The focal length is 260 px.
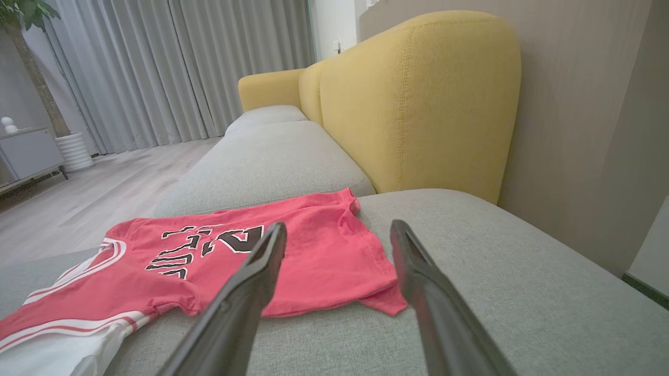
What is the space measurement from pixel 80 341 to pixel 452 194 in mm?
543

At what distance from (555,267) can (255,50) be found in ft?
11.958

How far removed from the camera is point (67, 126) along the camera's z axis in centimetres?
255.8

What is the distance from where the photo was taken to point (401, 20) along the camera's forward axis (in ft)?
3.527

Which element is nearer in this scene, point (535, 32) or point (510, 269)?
point (510, 269)

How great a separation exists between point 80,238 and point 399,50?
1656 millimetres

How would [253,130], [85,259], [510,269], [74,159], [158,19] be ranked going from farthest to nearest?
[158,19], [74,159], [253,130], [85,259], [510,269]

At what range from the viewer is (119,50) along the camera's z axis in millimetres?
2792

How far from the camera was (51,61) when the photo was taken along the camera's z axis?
263.1 cm

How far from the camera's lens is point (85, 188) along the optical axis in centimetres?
198.5

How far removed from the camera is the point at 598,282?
10.05 inches

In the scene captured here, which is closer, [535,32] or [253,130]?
[535,32]

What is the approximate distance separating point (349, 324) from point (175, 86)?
3.782 m

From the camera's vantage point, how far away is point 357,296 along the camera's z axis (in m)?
0.235

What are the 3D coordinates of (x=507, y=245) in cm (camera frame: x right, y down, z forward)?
(21.4, 4.6, 31.6)

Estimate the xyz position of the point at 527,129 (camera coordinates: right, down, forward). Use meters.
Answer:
(0.445, -0.184, 0.583)

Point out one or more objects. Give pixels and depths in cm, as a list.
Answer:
- jersey (156, 281): 25.7 cm

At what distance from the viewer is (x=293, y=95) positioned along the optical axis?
8.446 feet
